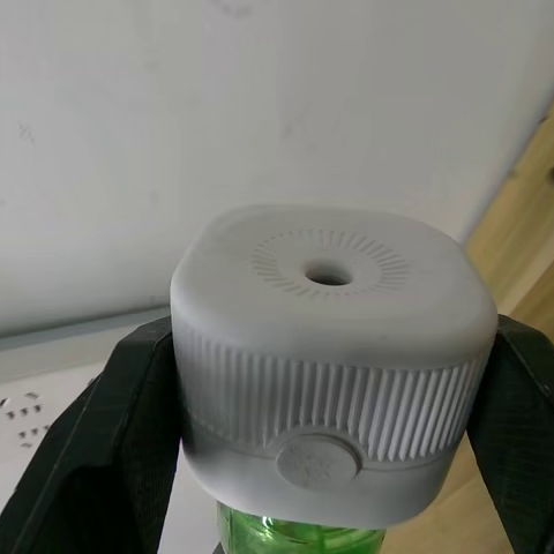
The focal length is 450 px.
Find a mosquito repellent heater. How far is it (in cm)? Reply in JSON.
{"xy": [329, 358], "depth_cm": 6.4}
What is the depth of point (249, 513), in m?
0.081
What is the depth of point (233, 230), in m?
0.091
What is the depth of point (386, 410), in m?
0.067
